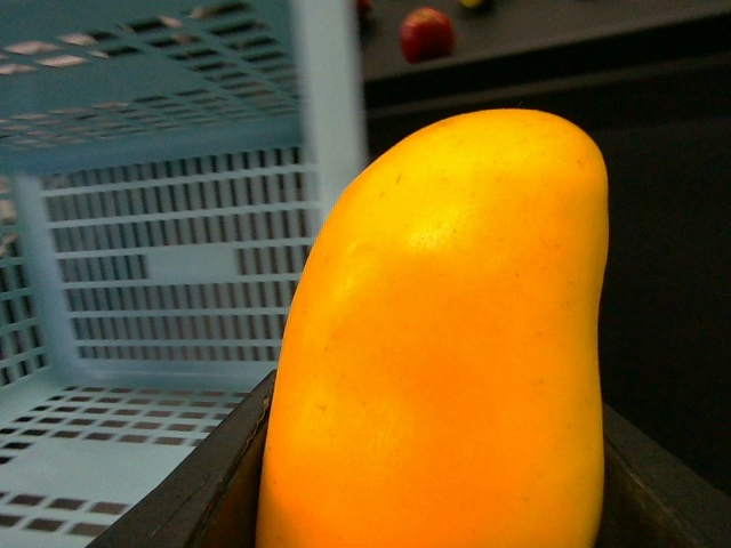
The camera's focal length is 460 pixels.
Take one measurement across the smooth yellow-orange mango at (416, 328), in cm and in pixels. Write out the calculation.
Real size ≈ 5.0 cm
Edge pixels: (286, 326), (598, 333)
Apparent size = √((598 - 286)² + (333 - 326)²) = 312 px
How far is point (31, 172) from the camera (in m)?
0.373
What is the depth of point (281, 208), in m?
0.348
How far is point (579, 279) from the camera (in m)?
0.068
